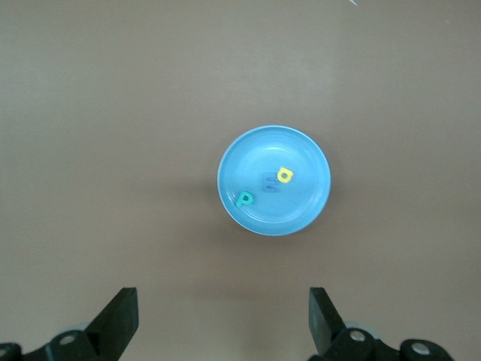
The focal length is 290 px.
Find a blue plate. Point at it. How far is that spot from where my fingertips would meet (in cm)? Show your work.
Where the fingertips would meet: pixel (224, 293), depth ≈ 16.4 cm
Blue plate: pixel (274, 174), depth ≈ 52.3 cm
Forward = object depth - fingertip depth = 52.3 - 16.4 = 35.9 cm
Right of the fingertips ≈ 6.7 cm
Down from the fingertips ≈ -7.8 cm
Straight-line distance = sqrt(forward^2 + right^2 + down^2) = sqrt(35.9^2 + 6.7^2 + (-7.8)^2) = 37.3 cm
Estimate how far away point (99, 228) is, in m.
0.580
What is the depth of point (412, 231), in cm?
53.3
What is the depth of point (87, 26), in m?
0.508
